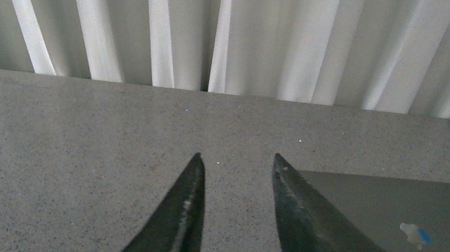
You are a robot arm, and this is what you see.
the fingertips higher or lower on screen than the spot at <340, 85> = lower
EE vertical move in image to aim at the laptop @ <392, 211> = down
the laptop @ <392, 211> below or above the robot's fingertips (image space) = below
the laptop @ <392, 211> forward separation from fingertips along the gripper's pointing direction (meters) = 0.218
